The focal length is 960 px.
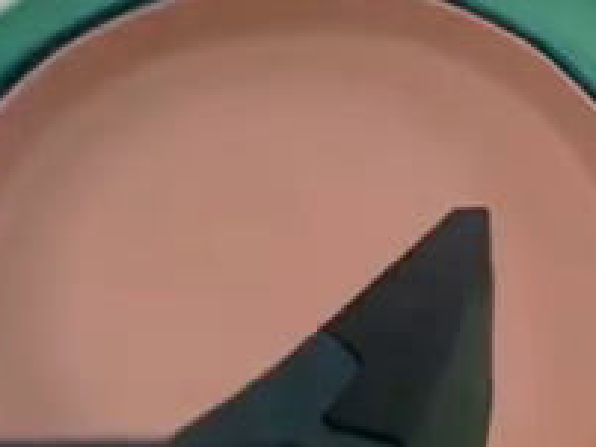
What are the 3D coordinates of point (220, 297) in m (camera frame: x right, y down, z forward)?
(-0.019, 0.019, 0.272)

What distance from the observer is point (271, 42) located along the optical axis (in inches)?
12.18

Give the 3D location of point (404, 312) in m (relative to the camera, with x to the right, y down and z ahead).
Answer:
(0.009, 0.007, 0.078)

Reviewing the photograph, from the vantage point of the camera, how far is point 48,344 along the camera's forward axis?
0.258 metres

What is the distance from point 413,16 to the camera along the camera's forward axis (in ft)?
0.996

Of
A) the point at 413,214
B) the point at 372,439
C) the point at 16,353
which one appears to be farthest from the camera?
the point at 413,214

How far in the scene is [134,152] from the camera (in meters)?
0.292

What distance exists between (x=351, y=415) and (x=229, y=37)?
0.255 m

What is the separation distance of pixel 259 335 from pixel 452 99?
0.094 metres

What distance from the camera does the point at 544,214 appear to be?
0.273 meters

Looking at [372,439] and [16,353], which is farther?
[16,353]

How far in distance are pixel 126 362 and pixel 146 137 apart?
69 millimetres

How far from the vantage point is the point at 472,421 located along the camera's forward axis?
8.1 centimetres

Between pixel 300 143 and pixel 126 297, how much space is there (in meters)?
0.068

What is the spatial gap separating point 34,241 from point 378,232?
90 millimetres

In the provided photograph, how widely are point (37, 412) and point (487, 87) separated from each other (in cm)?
15.3

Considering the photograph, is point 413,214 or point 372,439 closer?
point 372,439

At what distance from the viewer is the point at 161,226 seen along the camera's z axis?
283mm

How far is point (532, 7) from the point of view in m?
0.312

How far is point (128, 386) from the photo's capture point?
256 mm

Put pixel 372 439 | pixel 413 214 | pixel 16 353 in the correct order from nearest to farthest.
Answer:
pixel 372 439 < pixel 16 353 < pixel 413 214

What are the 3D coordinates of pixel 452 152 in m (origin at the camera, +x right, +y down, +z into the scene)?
(0.047, -0.022, 0.292)
